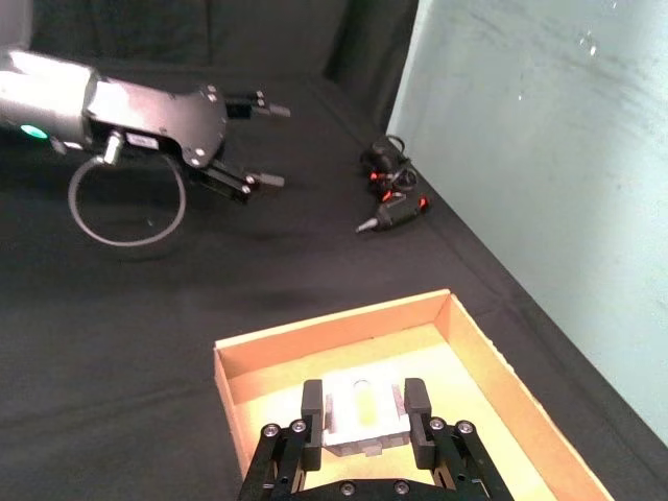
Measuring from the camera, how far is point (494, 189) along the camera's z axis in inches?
32.65

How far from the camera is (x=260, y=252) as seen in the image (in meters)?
0.40

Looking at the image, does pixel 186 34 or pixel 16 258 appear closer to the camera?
pixel 16 258

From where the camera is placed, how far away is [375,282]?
16.02 inches

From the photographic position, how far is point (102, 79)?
0.31 m

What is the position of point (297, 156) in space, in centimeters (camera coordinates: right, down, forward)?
(-4.7, -12.7, 54.8)

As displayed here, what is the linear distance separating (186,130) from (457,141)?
0.73m

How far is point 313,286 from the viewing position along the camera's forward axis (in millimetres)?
382

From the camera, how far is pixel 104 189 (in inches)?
16.22

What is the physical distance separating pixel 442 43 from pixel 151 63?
2.034 ft

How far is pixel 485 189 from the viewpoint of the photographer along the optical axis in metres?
0.85

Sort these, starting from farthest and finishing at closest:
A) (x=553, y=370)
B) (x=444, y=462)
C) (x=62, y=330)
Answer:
(x=553, y=370) → (x=62, y=330) → (x=444, y=462)

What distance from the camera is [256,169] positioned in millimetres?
503

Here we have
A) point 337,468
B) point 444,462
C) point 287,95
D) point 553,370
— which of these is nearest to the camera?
point 444,462

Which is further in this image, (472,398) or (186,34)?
(186,34)

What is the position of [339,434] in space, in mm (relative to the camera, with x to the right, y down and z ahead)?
(2, 66, 148)

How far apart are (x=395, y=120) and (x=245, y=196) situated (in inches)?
35.49

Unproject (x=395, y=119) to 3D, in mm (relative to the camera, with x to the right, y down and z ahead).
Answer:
(170, -363, 1129)

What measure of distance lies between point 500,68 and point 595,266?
0.41m

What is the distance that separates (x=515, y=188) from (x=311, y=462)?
763 millimetres

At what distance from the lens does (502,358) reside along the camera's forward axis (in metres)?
0.32

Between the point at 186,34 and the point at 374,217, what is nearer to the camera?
the point at 374,217

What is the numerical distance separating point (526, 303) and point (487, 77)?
22.31 inches
